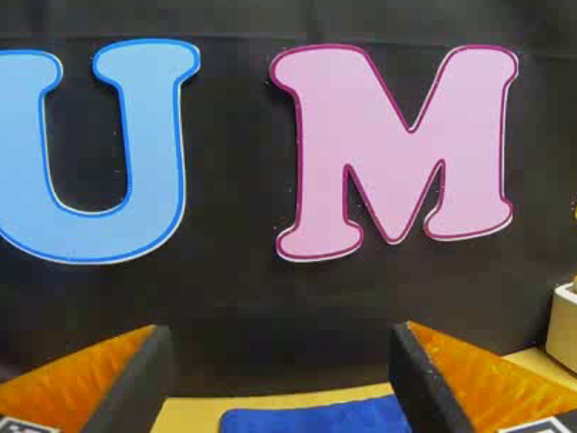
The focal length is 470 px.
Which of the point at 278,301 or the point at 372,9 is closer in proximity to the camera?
the point at 372,9

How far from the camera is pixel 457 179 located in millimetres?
614

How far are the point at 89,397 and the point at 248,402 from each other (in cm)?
67.6

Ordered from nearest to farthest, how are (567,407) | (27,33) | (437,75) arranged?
1. (567,407)
2. (27,33)
3. (437,75)

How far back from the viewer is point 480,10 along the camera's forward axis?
0.548 meters

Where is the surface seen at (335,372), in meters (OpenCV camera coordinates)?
(0.074, 0.287, 0.705)

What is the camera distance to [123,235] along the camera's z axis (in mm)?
555

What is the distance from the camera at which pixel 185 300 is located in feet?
2.023

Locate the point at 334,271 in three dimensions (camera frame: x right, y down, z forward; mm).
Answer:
(62, 87, 633)

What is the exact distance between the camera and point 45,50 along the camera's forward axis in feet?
1.580

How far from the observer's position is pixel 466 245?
653 mm

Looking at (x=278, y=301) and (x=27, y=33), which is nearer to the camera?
(x=27, y=33)

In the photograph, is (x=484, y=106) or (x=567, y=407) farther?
(x=484, y=106)

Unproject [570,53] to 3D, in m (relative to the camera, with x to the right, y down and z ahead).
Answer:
(0.442, -0.258, 0.579)

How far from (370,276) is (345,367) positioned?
191 millimetres

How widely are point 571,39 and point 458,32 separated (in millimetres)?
212

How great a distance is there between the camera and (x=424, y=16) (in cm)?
54.2

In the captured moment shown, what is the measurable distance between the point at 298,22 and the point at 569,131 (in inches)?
18.06

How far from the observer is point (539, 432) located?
0.076 meters

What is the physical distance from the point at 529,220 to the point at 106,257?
61.1 cm

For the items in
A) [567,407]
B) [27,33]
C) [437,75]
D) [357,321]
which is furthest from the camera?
[357,321]

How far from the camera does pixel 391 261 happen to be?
0.642 metres

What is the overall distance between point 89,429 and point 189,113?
0.491 m
